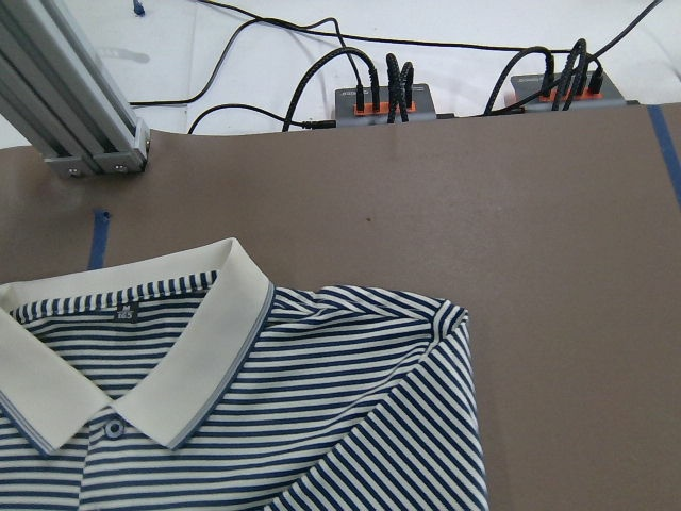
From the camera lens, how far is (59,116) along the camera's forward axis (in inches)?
11.85

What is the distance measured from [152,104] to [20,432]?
0.353 metres

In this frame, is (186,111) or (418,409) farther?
(186,111)

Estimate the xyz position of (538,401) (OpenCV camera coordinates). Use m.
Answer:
(0.116, 0.087, 0.289)

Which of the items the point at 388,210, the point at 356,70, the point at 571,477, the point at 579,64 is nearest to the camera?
the point at 571,477

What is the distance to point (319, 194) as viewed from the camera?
0.349 metres

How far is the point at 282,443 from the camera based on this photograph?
0.288 meters

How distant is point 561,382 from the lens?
0.293 metres

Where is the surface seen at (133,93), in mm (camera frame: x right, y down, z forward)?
(-224, -173, 529)

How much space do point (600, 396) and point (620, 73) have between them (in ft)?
1.231

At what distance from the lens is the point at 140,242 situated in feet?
1.119

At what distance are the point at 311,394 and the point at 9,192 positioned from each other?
26.7 cm

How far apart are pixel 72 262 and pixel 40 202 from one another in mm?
56

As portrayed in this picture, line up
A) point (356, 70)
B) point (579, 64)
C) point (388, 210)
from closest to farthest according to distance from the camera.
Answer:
point (388, 210) → point (579, 64) → point (356, 70)

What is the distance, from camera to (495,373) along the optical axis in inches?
11.74

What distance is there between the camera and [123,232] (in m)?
0.344

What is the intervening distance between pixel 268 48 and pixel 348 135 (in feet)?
0.794

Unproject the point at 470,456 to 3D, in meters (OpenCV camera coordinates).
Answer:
(0.070, 0.110, 0.267)

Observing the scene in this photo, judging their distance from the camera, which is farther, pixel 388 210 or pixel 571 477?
pixel 388 210

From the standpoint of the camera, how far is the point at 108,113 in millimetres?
302

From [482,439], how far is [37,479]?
0.848 feet

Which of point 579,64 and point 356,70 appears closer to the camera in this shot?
point 579,64

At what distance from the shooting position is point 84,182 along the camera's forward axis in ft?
1.172
